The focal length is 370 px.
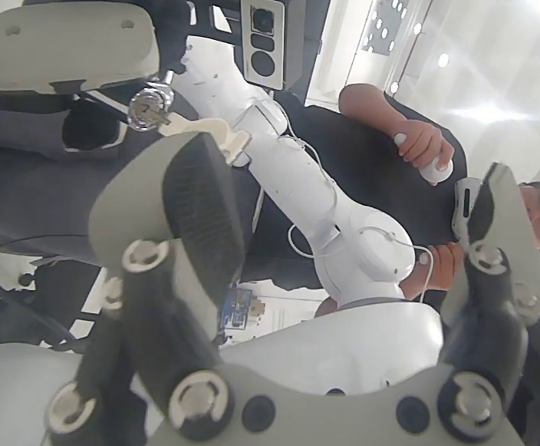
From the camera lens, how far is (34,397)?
41.5 centimetres

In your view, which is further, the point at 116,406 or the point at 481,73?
the point at 481,73

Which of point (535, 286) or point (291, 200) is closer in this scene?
point (535, 286)

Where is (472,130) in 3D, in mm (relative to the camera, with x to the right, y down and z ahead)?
(3605, -1608, 5916)

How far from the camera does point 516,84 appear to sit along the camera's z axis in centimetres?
501.4

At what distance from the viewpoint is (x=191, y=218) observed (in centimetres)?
10.6

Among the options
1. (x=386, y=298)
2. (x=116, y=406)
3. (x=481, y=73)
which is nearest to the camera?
(x=116, y=406)

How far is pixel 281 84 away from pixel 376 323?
27.6cm

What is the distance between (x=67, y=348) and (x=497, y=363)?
171.3cm

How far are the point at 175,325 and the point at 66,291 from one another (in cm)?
170.3

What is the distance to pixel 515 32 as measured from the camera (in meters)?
4.868

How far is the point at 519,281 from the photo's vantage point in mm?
78

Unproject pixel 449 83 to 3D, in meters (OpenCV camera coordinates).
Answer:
(3.416, -2.647, 6.316)

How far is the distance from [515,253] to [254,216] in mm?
609

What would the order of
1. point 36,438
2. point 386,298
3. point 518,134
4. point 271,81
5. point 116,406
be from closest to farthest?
point 116,406
point 271,81
point 36,438
point 386,298
point 518,134

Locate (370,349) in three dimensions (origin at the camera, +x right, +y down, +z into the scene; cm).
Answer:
(9.8, 12.4, 36.9)

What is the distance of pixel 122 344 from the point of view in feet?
0.271

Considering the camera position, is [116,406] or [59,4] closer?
[116,406]

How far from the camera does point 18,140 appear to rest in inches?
29.22

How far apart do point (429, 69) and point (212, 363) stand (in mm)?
7999

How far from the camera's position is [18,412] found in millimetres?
402

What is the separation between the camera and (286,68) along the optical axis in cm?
23.4

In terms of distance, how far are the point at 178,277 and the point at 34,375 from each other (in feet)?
1.405
